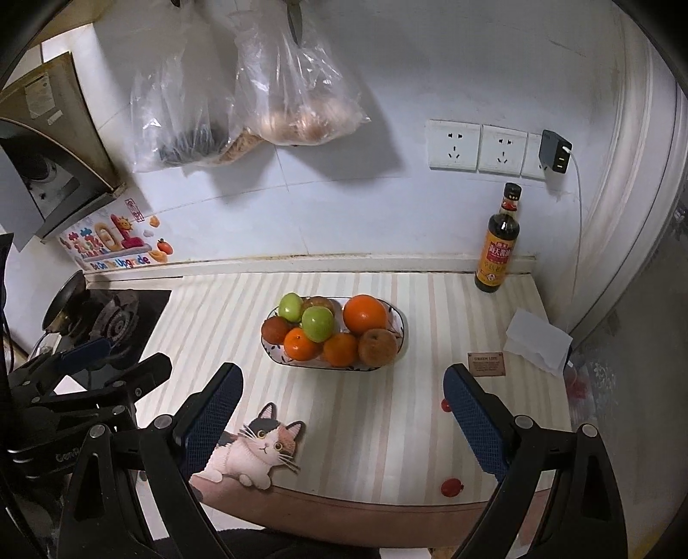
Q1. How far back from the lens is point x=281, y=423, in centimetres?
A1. 41.2 centimetres

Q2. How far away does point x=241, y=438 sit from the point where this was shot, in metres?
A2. 0.397 metres

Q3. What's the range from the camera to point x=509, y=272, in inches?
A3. 21.3 inches

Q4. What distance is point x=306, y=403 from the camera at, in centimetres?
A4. 43.0 centimetres

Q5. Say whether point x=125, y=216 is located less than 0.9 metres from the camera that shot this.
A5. yes

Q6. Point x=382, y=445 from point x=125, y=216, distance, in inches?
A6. 33.3 inches

